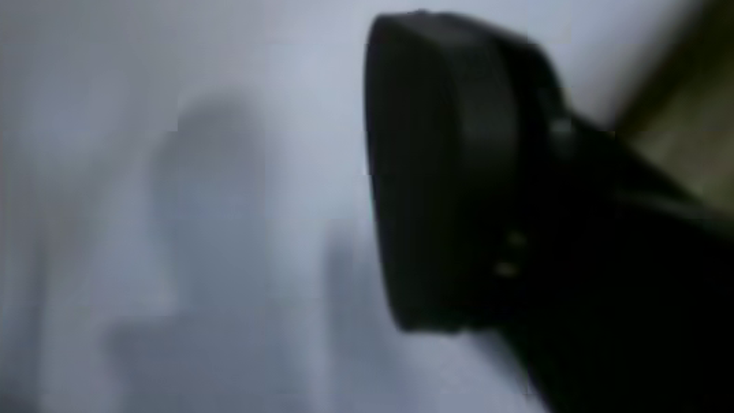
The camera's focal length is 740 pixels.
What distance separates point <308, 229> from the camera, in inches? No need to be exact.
6 inches.
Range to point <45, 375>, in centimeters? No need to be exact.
15 centimeters.
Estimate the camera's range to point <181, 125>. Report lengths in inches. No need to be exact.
6 inches.
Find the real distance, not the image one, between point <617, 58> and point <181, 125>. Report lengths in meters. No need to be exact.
0.10 meters.
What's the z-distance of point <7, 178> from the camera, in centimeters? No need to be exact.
16 centimeters.
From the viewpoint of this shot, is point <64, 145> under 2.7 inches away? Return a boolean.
False
